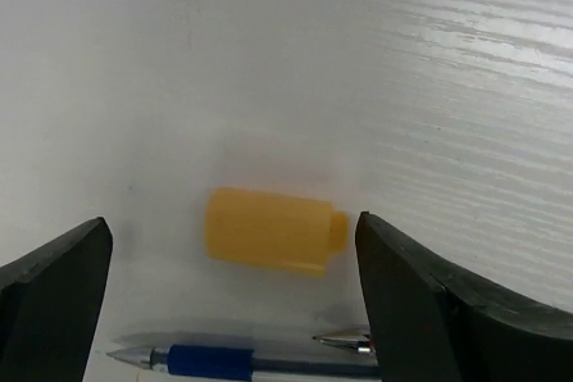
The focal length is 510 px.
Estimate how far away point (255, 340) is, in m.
0.17
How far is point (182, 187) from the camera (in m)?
0.17
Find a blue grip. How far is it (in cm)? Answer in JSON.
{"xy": [203, 362], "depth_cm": 16.9}
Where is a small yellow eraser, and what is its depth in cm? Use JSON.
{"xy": [265, 230], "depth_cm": 15.5}
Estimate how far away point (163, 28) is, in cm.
17.3
